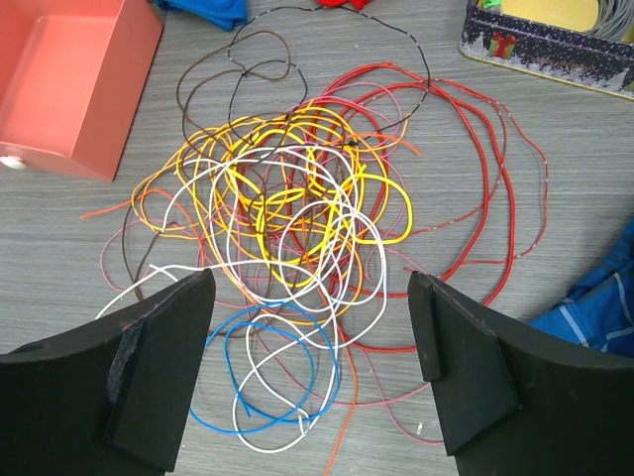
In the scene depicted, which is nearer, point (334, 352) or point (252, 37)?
point (334, 352)

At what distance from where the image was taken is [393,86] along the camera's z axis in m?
0.357

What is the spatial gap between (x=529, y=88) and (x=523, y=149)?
2.26 inches

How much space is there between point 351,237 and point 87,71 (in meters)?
0.359

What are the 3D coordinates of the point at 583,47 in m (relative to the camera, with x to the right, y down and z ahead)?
(0.199, -0.142, 0.287)

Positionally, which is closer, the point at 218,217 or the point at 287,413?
the point at 287,413

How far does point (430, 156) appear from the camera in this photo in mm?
337

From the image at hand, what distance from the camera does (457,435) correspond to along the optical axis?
0.106m

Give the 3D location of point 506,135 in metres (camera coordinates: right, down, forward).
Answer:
(0.160, -0.087, 0.329)

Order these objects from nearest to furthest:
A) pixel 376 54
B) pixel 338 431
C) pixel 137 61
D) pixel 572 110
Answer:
pixel 338 431 < pixel 572 110 < pixel 376 54 < pixel 137 61

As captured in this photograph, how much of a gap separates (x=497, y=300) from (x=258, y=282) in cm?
19.6

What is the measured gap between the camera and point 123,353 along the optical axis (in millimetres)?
82

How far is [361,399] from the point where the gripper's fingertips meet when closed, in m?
0.191

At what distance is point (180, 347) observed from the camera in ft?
0.378

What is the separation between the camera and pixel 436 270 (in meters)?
0.314

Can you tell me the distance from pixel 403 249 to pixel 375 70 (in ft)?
0.570

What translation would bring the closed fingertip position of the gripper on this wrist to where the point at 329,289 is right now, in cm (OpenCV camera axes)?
(1.2, 2.4, 17.2)

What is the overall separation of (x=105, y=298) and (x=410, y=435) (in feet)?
0.968

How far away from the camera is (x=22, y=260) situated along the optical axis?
1.287ft

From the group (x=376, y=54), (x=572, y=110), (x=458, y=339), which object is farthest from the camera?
(x=376, y=54)

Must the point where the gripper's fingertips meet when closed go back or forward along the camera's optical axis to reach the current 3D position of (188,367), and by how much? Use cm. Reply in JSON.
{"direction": "back", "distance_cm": 2.7}

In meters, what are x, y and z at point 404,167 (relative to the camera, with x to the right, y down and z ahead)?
(0.075, -0.062, 0.339)

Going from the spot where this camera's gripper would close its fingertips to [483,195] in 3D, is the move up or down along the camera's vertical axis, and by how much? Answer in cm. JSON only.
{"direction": "up", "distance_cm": 5.3}

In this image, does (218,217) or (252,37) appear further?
(252,37)

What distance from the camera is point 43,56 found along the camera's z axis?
45.0 cm

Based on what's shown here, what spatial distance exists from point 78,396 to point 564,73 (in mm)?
389

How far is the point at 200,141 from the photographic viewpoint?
382 mm
